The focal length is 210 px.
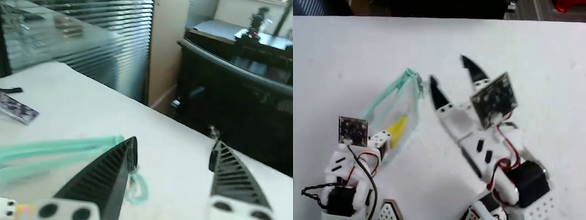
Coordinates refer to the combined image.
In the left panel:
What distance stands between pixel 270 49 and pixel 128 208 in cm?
106.0

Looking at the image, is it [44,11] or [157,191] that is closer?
[157,191]

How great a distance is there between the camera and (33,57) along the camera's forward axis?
730 mm

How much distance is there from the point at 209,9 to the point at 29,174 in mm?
1615

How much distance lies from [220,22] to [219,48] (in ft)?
1.43

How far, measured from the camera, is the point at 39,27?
70.1 centimetres

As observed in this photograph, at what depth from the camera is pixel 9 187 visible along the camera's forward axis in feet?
1.19

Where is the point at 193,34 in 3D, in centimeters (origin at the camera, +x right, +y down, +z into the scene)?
(27.9, -48.9, 134.9)

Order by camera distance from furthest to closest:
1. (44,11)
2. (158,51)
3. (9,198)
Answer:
(158,51) → (44,11) → (9,198)

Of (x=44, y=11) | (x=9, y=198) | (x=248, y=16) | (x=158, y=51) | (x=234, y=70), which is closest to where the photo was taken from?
(x=9, y=198)

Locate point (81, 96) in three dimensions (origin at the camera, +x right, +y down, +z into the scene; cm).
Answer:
(-20.8, -4.0, 62.1)

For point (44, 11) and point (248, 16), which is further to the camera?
point (248, 16)

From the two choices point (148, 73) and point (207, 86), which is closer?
point (207, 86)

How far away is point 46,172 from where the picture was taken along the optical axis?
0.40m

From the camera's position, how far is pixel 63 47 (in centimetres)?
81.0

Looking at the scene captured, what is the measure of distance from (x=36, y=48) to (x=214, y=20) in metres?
1.38

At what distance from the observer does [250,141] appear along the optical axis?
60.0 centimetres

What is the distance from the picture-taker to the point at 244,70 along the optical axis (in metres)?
0.47

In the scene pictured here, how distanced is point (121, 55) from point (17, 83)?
1.839 feet

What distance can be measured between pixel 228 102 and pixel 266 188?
0.745 feet

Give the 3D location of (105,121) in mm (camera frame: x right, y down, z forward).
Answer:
(-122, 29, 547)

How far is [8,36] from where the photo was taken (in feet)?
2.08

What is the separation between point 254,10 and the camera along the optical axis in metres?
1.52
